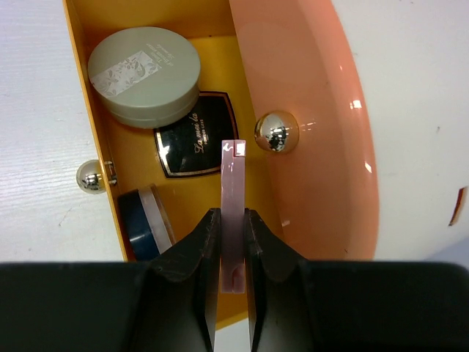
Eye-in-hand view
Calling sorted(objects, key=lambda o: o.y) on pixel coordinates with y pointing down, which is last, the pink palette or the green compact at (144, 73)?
the pink palette
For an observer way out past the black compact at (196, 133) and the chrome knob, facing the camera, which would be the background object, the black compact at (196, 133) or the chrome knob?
the chrome knob
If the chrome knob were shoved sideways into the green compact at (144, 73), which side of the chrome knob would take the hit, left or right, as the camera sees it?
left
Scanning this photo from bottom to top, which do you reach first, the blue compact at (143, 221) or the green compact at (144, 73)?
the blue compact
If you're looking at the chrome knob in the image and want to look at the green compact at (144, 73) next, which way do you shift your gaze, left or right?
left
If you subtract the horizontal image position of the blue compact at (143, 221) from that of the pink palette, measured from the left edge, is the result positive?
yes
